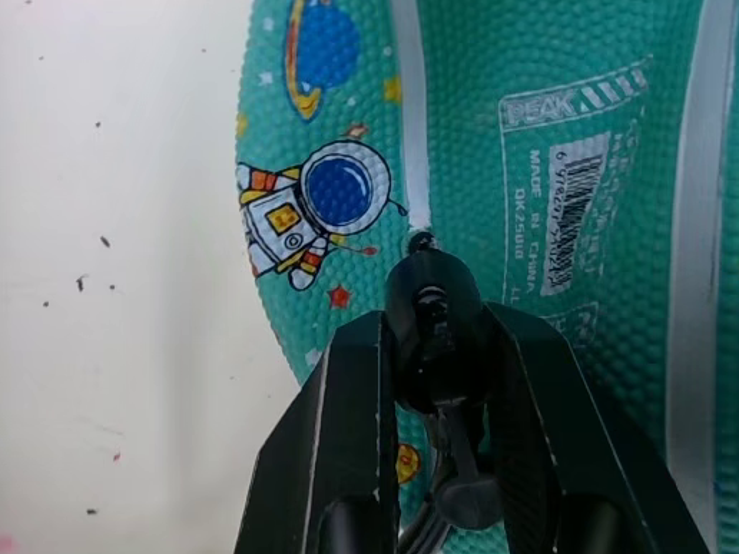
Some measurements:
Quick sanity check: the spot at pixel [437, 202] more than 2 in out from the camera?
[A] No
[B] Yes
B
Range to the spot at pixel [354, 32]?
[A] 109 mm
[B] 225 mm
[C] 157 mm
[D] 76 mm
A
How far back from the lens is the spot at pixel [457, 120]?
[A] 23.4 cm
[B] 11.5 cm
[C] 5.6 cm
B
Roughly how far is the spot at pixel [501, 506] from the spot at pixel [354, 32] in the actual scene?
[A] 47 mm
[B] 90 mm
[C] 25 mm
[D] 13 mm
B
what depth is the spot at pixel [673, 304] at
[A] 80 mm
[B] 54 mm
A
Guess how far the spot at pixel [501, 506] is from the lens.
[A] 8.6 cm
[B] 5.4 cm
A
